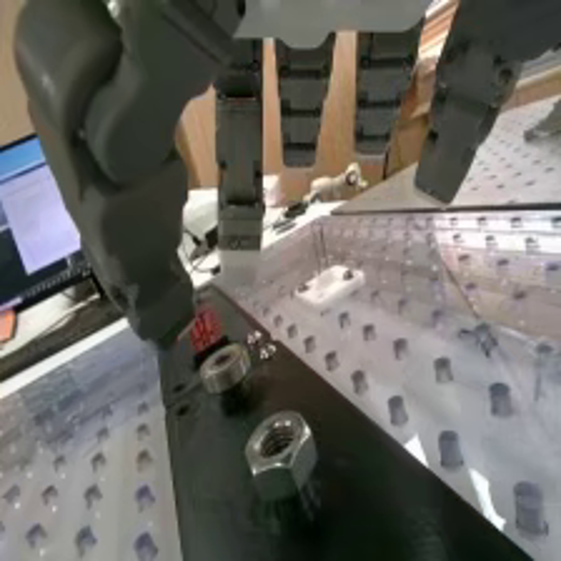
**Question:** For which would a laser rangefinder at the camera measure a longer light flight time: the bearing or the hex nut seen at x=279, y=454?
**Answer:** The bearing

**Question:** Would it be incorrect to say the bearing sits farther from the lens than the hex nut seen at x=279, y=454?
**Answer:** No

